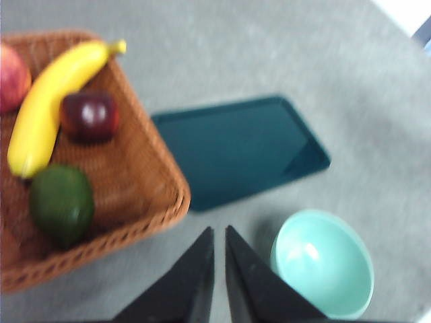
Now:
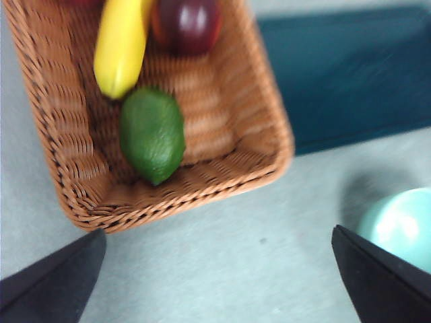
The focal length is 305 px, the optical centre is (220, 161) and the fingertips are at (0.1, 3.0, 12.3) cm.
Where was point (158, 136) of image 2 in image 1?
[65, 197]
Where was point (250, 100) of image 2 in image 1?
[151, 166]
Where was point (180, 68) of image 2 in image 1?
[90, 153]
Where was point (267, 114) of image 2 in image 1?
[165, 171]
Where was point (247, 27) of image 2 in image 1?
[140, 113]
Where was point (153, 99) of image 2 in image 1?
[61, 170]
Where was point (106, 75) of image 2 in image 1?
[18, 159]
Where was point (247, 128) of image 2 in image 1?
[154, 190]
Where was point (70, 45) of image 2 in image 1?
out of view
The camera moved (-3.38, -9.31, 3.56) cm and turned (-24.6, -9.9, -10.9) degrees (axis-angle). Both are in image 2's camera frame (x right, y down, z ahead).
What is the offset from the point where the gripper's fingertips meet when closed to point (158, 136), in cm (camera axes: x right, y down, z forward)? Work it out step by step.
In image 1: (65, 197)
Lens distortion: small
With the camera's turn undone = (65, 197) rotated by (24.6, 9.9, 10.9) degrees = (128, 40)
Shift in y = 40 − 136 = -96 px
Pixels from centre = 40 − 161 = -121 px
Depth = (focal length × move down − pixels from centre × move ahead) ÷ shift = (305 × (-9.31) − (-121) × 3.56) ÷ (-96) = (-2839.55 − (-430.76)) ÷ (-96) = -2408.79 ÷ (-96) = 25.1 cm
Right of the camera = (x − centre x) × depth ÷ focal length = (158 − 220) × 25.1 ÷ 305 = -5.1 cm
Down from the camera = (y − centre y) × depth ÷ focal length = (136 − 161) × 25.1 ÷ 305 = -2.1 cm
From the fingertips = (right, down, depth) − fingertips = (-5.1, -2.1, 25.1) − (0.1, 3.0, 12.3) = (-5.2, -5.1, 12.8) cm
Would closing now pinch that exact spot? no
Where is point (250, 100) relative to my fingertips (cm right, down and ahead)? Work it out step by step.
In image 1: (151, 166)
Lens distortion: small
With the camera's turn undone = (151, 166) rotated by (24.6, 9.9, 10.9) degrees = (215, 20)
Shift in y = 20 − 100 = -80 px
Pixels from centre = 20 − 161 = -141 px
Depth = (focal length × move down − pixels from centre × move ahead) ÷ shift = (305 × (-9.31) − (-141) × 3.56) ÷ (-80) = (-2839.55 − (-501.96)) ÷ (-80) = -2337.59 ÷ (-80) = 29.2 cm
Right of the camera = (x − centre x) × depth ÷ focal length = (250 − 220) × 29.2 ÷ 305 = 2.9 cm
Down from the camera = (y − centre y) × depth ÷ focal length = (100 − 161) × 29.2 ÷ 305 = -5.8 cm
From the fingertips = (right, down, depth) − fingertips = (2.9, -5.8, 29.2) − (0.1, 3.0, 12.3) = (2.8, -8.8, 16.9) cm
Would closing now pinch that exact spot? no
